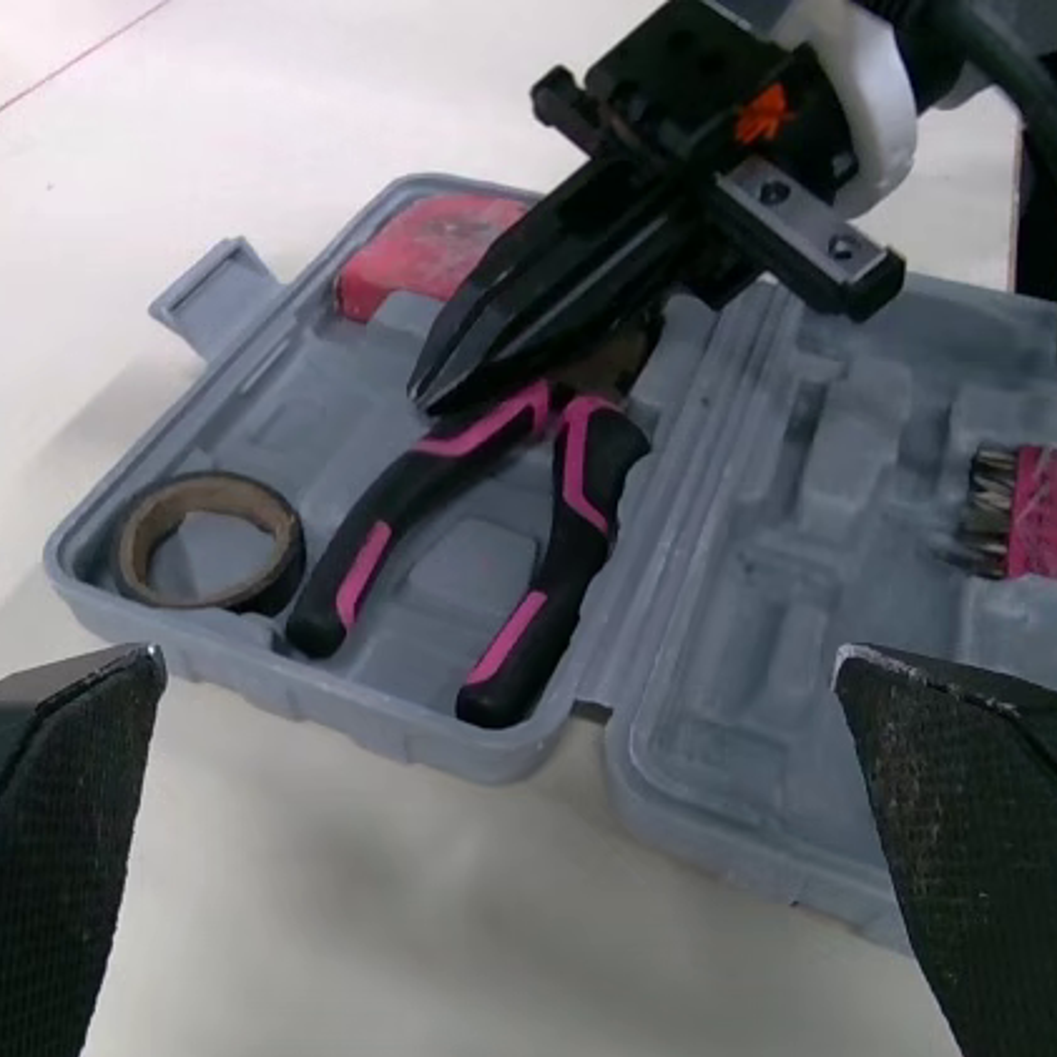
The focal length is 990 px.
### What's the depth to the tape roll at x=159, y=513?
24.0cm.

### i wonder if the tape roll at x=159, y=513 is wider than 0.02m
yes

